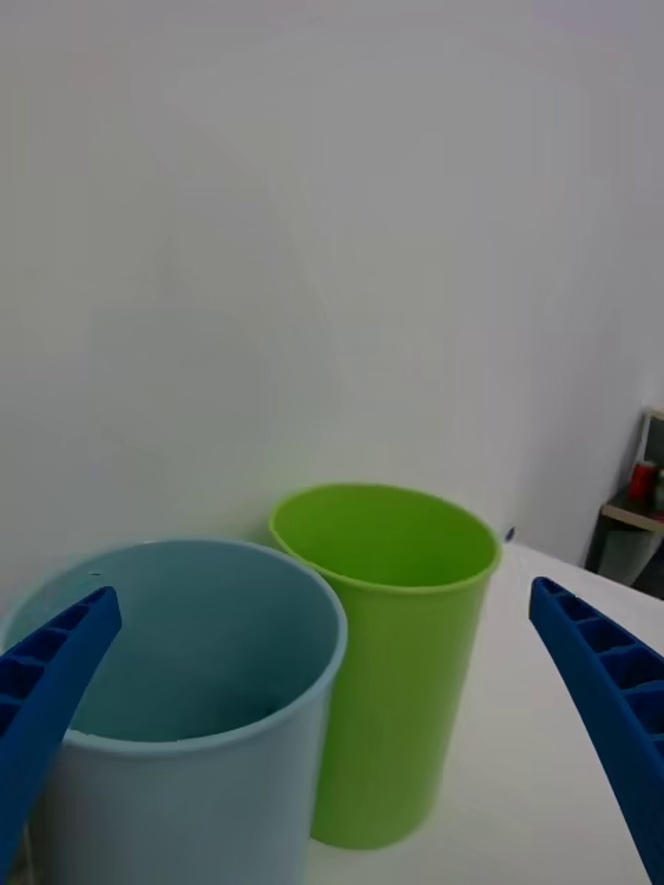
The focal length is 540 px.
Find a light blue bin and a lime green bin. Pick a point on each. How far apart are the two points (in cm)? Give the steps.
Light blue bin: pixel (181, 705), depth ~ 35.8 cm
Lime green bin: pixel (393, 651), depth ~ 33.2 cm
Offset across the image ~ 14.5 cm
Depth offset = 35.8 - 33.2 = 2.6 cm
Distance = sqrt(offset across the image**2 + depth offset**2) = sqrt(14.5**2 + 2.6**2) = 14.7 cm
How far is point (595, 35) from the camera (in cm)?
64.1
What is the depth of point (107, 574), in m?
0.317
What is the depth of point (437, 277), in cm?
53.1
